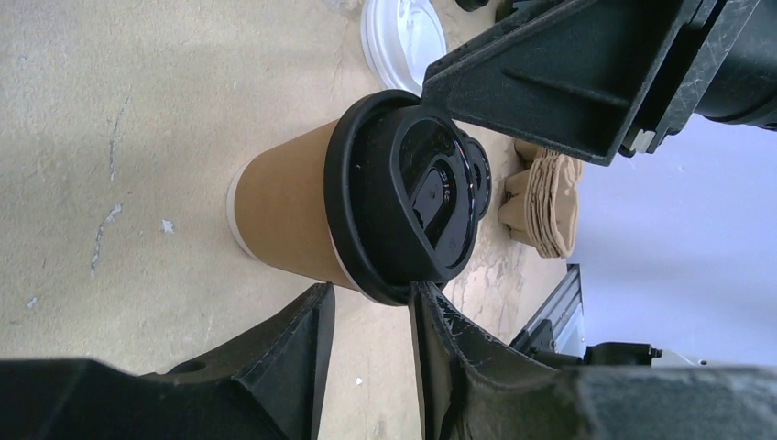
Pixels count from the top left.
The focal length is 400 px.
Query: distance gripper fingertips→the black lid at pixel (x=398, y=173)? Give it in cm.
Result: 4.6 cm.
